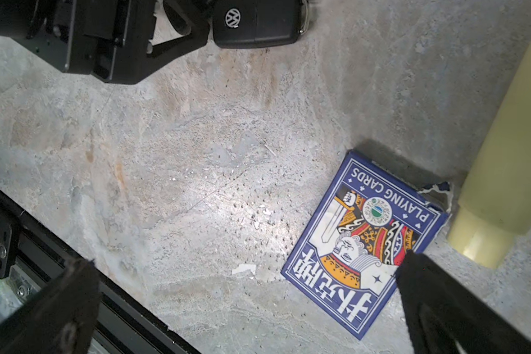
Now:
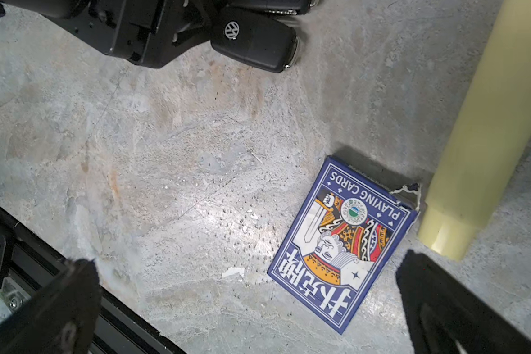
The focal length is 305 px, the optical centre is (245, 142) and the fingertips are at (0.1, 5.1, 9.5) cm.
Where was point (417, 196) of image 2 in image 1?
[448, 196]
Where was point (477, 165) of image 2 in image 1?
[521, 165]
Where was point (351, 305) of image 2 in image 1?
[371, 310]
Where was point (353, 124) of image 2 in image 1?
[377, 115]
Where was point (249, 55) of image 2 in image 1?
[263, 39]
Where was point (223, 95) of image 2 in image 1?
[234, 82]
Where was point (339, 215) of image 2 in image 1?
[360, 215]
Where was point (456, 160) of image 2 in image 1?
[497, 158]
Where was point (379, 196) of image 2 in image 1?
[406, 195]
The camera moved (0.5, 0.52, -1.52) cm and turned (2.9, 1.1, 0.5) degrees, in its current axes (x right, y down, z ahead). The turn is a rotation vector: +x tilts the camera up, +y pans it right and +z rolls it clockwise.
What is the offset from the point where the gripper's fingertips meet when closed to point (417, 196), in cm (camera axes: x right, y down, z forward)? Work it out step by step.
In image 1: (448, 196)
Lens distortion: small
Corrected for the turn = (448, 196) rotated by (-2.9, -1.1, -0.5) degrees = (442, 210)
Shift in x = 442 - 417 = 25 px
Pixels from centre = 442 - 245 = 197 px
Depth = (focal length * move right - pixels from centre * move ahead) / shift = (305 * 0.5 - 197 * (-1.52)) / 25 = (152.5 - (-299.44)) / 25 = 451.94 / 25 = 18.1 cm
Right of the camera ~ 10.2 cm
Down from the camera ~ 3.0 cm
From the fingertips = (right, down, depth) - fingertips = (10.2, 3.0, 18.1) - (0.1, 5.1, 9.5) = (10.1, -2.1, 8.6) cm
Between the fingers? no
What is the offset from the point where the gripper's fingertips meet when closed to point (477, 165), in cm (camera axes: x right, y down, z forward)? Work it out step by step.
In image 1: (521, 165)
Lens distortion: small
Corrected for the turn = (521, 165) rotated by (-2.9, -1.1, -0.5) degrees = (512, 178)
Shift in x = 512 - 477 = 35 px
Pixels from centre = 512 - 245 = 267 px
Depth = (focal length * move right - pixels from centre * move ahead) / shift = (305 * 0.5 - 267 * (-1.52)) / 35 = (152.5 - (-405.84)) / 35 = 558.34 / 35 = 16.0 cm
Right of the camera = (x - centre x) * depth / focal length = (477 - 245) * 16.0 / 305 = 12.2 cm
Down from the camera = (y - centre y) * depth / focal length = (165 - 142) * 16.0 / 305 = 1.2 cm
From the fingertips = (right, down, depth) - fingertips = (12.2, 1.2, 16.0) - (0.1, 5.1, 9.5) = (12.1, -3.9, 6.5) cm
Between the fingers? no
